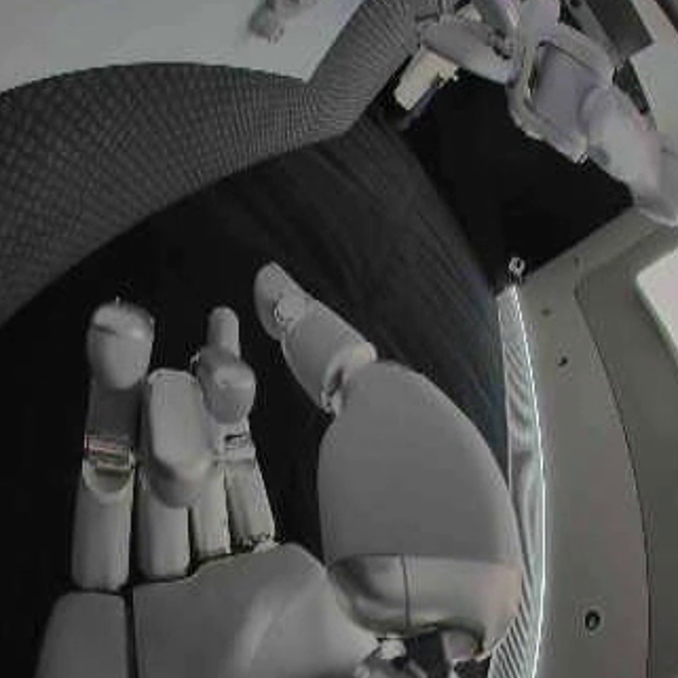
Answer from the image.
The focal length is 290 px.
The distance from the camera to the point at [115, 231] is 19.5 centimetres.
For the point at [319, 174] versus the point at [243, 68], the deeper object is the point at [319, 174].
The camera sees the point at [129, 148] at a depth of 15.3 centimetres.
Going straight from the point at [319, 174] to the point at [129, 148] covers 135.3 centimetres.
The point at [324, 235] lies at a distance from the point at [243, 68] of about 104.6 centimetres.
Ranking the point at [425, 334] and the point at [324, 235] by depth, the farther comes out as the point at [425, 334].
The point at [347, 298] is at a depth of 119.2 centimetres.
The distance from the point at [115, 231] to the point at [425, 334] is 148.9 centimetres.
